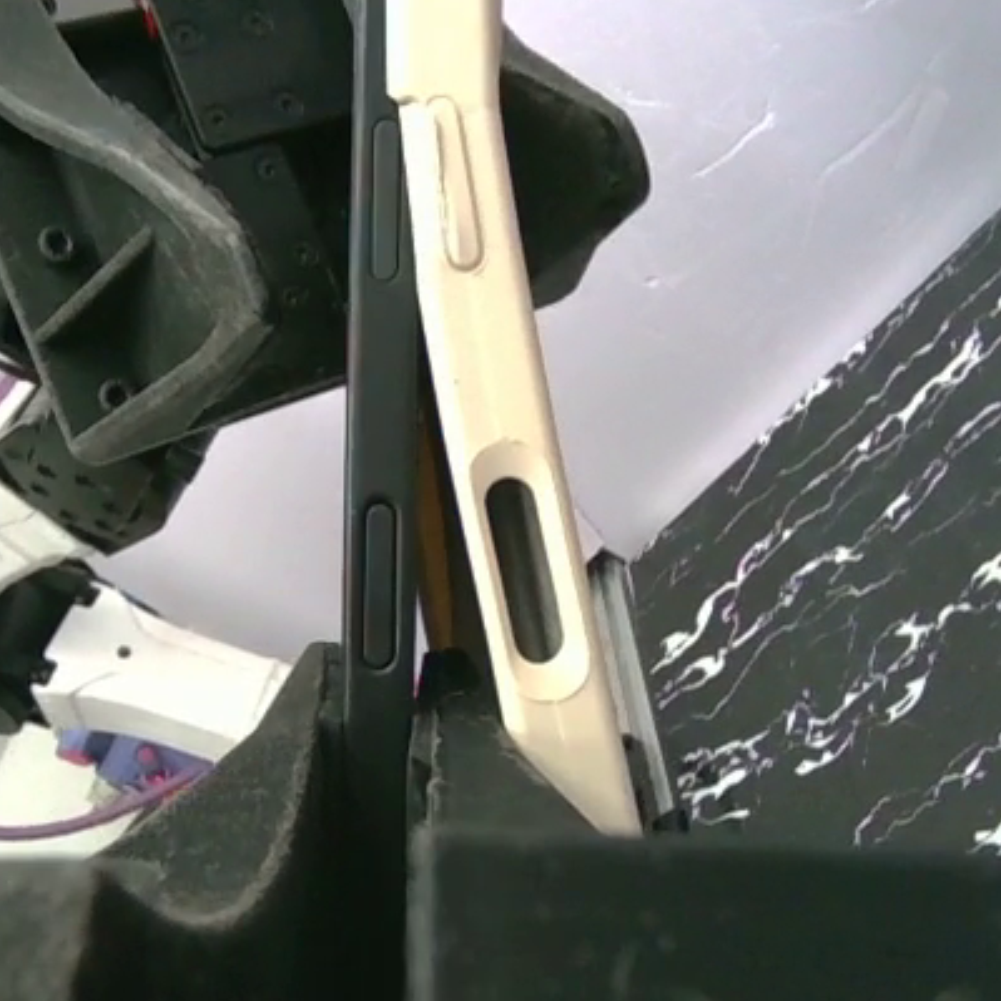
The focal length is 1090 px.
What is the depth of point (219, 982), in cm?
4.8
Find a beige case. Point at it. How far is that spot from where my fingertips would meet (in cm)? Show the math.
Where the fingertips would meet: pixel (388, 669), depth ~ 14.9 cm
Beige case: pixel (495, 427), depth ~ 10.9 cm
Ahead = object depth - fingertip depth = 10.9 - 14.9 = -4.0 cm
Right of the fingertips ~ 1.3 cm
Down from the fingertips ~ -2.9 cm
Total distance = sqrt(ahead**2 + right**2 + down**2) = sqrt((-4.0)**2 + 1.3**2 + (-2.9)**2) = 5.1 cm
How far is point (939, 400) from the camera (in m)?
0.60
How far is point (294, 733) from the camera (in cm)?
10.6
